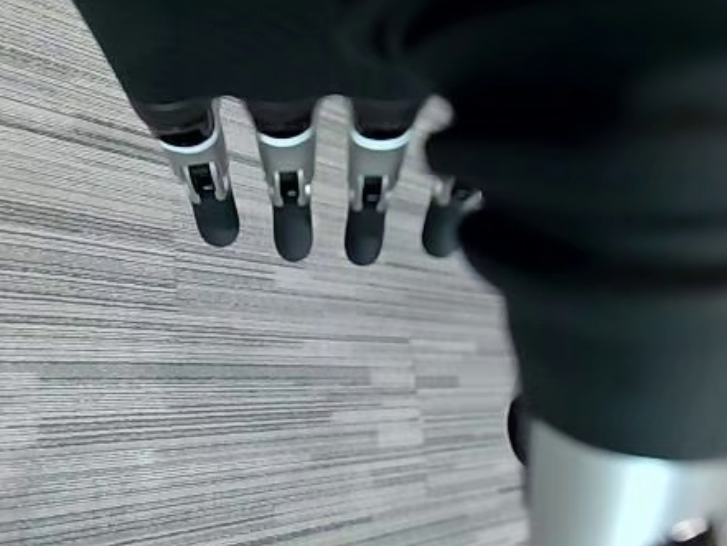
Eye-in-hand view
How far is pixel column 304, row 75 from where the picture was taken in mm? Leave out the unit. 79
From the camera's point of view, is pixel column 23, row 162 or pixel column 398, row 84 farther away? pixel column 23, row 162
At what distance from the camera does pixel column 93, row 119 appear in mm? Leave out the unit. 638
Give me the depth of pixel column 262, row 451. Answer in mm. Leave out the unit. 654
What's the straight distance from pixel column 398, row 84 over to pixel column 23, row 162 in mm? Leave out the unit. 630
